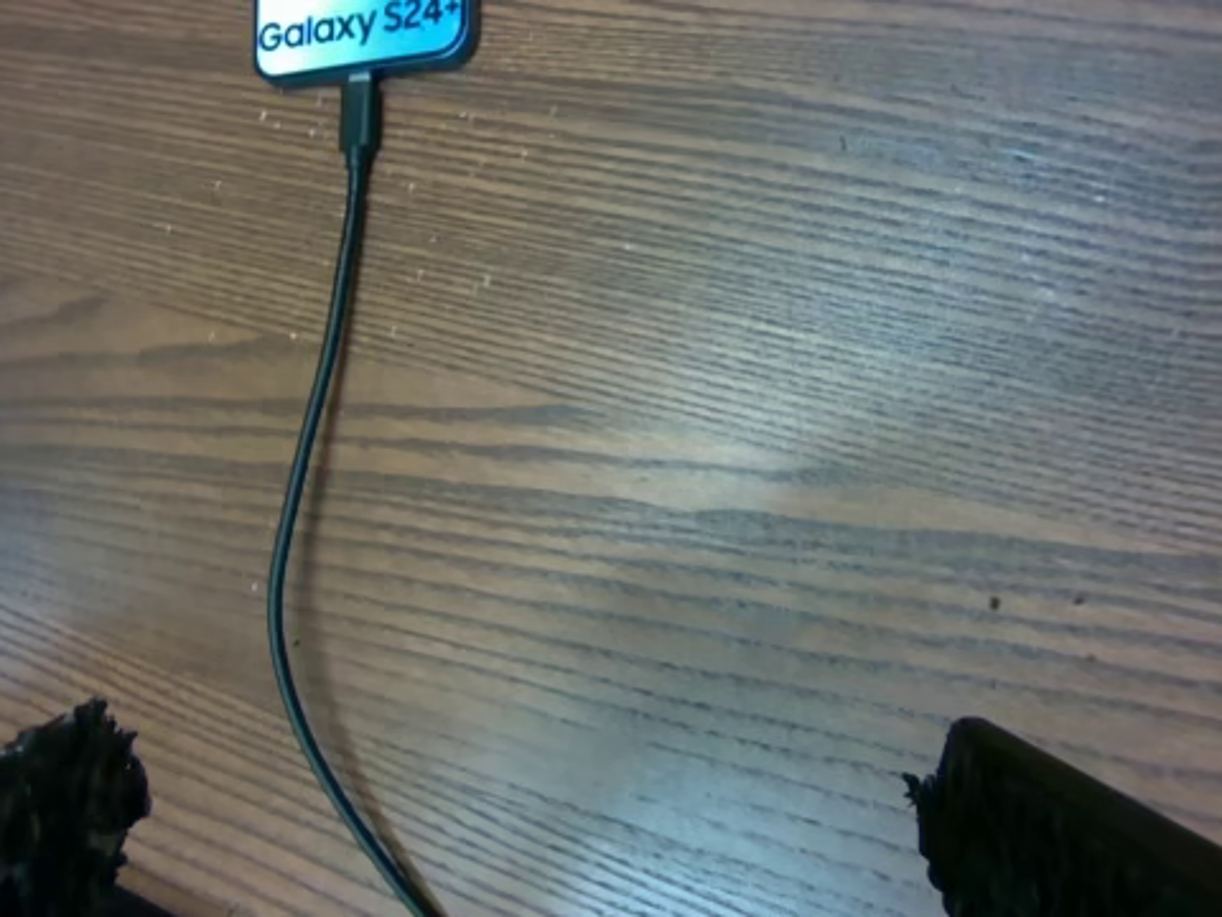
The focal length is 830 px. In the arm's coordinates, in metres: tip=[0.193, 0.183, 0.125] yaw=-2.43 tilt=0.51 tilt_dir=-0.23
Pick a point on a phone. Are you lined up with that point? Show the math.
Phone: at (319, 42)
Spot straight below the gripper: (698, 573)
Error right in the picture ~ -0.115 m
Error up in the picture ~ 0.156 m
Picture right, in the arm's axes = (cos(yaw), sin(yaw)) = (cos(-2.43), sin(-2.43)) = (-0.757, -0.653)
Picture up, in the arm's axes = (-sin(yaw), cos(yaw)) = (0.653, -0.757)
Move = error right * picture right + error up * picture up = -0.115 * (-0.757, -0.653) + 0.156 * (0.653, -0.757) = (0.189, -0.043) m
New position = tip + move = (0.193, 0.183) + (0.189, -0.043) = (0.382, 0.140) m
Length of the move = sqrt(0.189**2 + (-0.043)**2) = 0.194 m
Lined up (within 0.02 m)? 0.194 >= 0.02, so no
